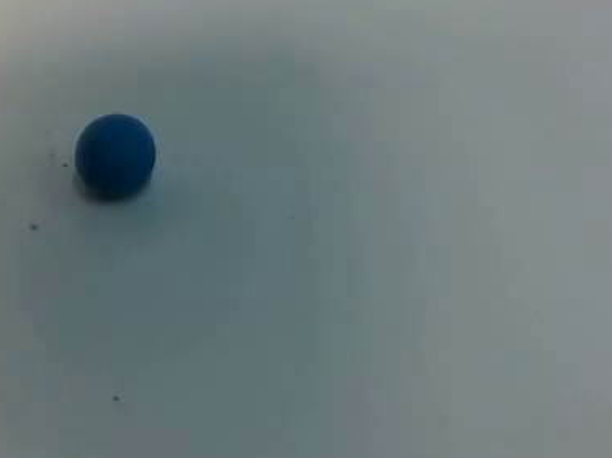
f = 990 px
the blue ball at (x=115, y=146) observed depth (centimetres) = 50.2
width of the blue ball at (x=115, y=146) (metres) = 0.040
